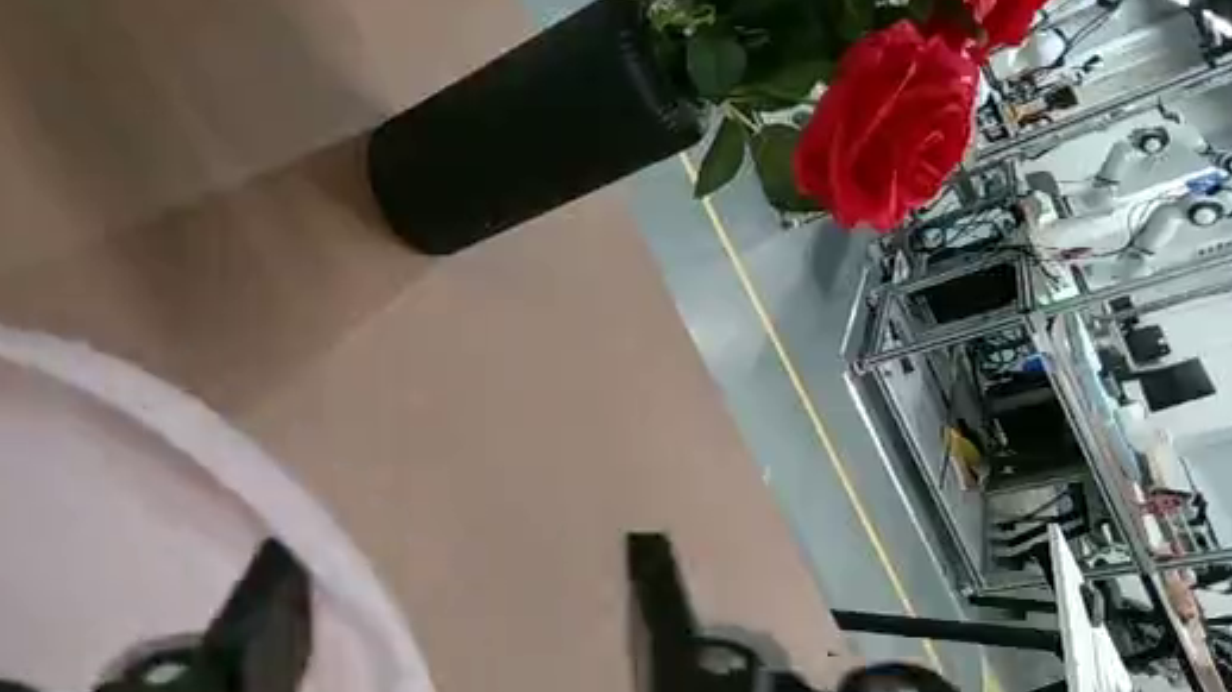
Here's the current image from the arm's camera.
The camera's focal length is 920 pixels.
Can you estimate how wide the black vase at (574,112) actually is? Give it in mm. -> 89
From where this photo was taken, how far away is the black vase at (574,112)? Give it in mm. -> 491
